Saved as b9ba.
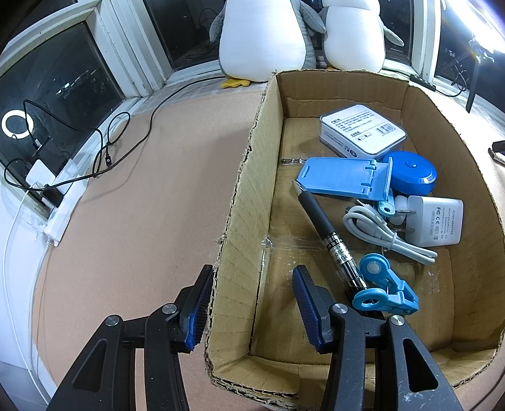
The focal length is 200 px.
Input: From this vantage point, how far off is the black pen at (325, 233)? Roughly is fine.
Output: approximately 12 cm
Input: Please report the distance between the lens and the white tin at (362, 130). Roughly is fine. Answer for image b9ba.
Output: approximately 15 cm
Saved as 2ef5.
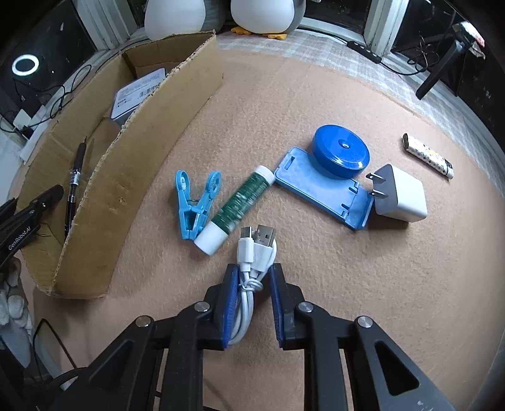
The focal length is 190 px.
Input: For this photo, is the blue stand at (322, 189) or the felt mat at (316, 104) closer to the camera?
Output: the blue stand
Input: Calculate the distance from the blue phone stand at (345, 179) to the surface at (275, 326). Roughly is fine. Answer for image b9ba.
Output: approximately 11 cm
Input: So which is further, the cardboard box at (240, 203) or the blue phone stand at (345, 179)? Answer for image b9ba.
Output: the blue phone stand
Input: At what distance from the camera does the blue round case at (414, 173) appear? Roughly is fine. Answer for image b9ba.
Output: approximately 11 cm
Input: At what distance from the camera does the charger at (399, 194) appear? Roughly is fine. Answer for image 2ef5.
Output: approximately 10 cm
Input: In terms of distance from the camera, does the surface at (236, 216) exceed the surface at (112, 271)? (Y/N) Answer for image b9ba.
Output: N
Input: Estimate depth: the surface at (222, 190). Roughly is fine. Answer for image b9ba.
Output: approximately 19 cm
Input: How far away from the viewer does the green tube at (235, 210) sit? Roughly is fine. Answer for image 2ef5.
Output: approximately 13 cm
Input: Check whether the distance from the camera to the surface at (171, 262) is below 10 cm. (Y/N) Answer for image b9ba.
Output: N
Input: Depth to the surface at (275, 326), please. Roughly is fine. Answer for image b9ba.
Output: approximately 11 cm
